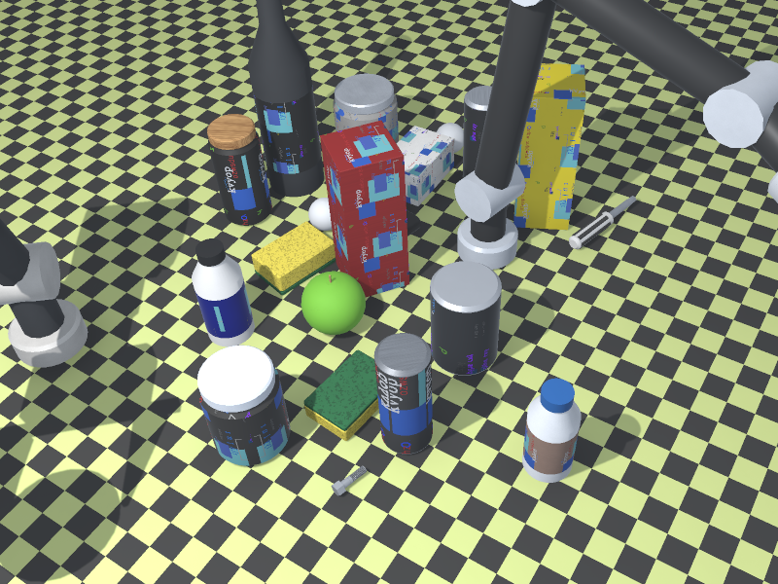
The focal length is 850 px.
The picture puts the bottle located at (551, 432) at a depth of 31 in.
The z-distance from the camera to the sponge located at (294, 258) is 41 in.
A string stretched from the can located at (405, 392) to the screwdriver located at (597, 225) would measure 16 in.
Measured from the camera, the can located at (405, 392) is 31 in away.
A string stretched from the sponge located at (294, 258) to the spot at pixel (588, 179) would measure 17 in.
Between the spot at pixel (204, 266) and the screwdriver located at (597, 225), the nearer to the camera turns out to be the spot at pixel (204, 266).
